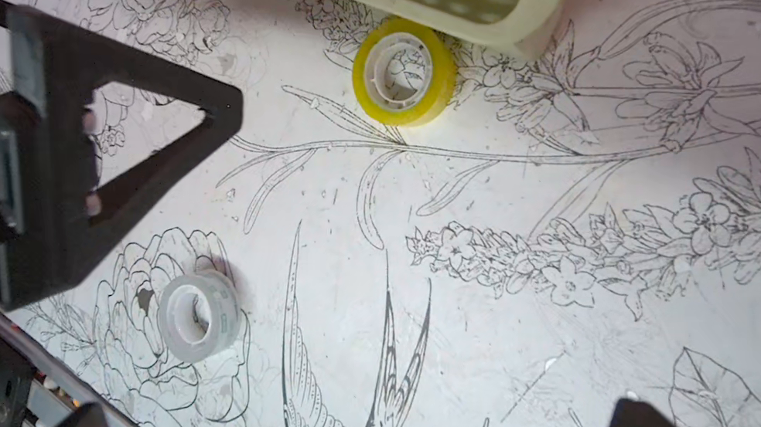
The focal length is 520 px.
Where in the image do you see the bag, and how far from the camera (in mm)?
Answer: Bag not visible
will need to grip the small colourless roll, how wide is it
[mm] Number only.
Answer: 51
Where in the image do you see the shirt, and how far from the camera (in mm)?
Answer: Not in view
